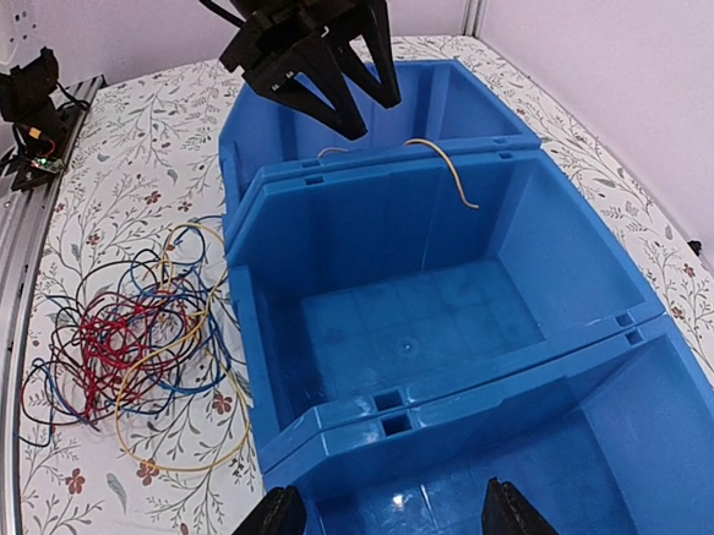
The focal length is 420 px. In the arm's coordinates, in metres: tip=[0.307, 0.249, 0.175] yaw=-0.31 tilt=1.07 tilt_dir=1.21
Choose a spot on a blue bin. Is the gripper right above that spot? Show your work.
Blue bin: at (381, 294)
Where the gripper would land: (365, 534)
Gap right in the picture ~ 0.012 m
Gap up in the picture ~ 0.180 m
Picture right, in the arm's axes = (cos(yaw), sin(yaw)) = (cos(-0.31), sin(-0.31)) = (0.952, -0.305)
Picture up, in the arm's axes = (-sin(yaw), cos(yaw)) = (0.305, 0.952)
Move = gap right * picture right + gap up * picture up = 0.012 * (0.952, -0.305) + 0.180 * (0.305, 0.952) = (0.066, 0.168) m
New position = tip + move = (0.307, 0.249) + (0.066, 0.168) = (0.373, 0.417) m
Length of the move = sqrt(0.066**2 + 0.168**2) = 0.180 m
Lined up (within 0.02 m)? 0.180 >= 0.02, so no
